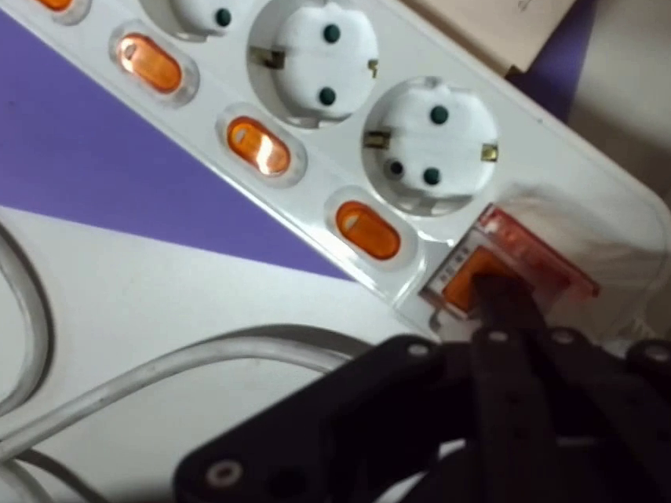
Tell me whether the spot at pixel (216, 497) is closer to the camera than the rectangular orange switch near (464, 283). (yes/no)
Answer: yes
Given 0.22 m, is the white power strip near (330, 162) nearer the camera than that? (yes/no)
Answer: yes
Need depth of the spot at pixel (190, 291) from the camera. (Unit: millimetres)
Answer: roughly 241 mm
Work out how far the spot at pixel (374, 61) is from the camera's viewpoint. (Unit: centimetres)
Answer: roughly 16.7 cm
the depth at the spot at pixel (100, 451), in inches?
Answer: roughly 10.7 in
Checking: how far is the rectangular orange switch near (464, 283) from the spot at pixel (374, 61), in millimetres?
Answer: roughly 70 mm
